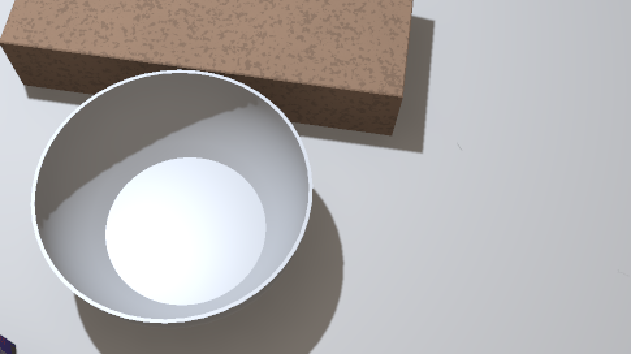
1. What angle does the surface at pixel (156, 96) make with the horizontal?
76 deg
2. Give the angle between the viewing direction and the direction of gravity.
27 deg
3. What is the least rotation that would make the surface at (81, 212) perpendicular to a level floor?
33 deg
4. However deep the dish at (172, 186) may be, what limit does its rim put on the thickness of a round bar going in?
137 millimetres
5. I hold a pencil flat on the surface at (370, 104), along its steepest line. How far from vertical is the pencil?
0 deg
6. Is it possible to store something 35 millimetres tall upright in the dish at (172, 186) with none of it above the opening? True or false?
True
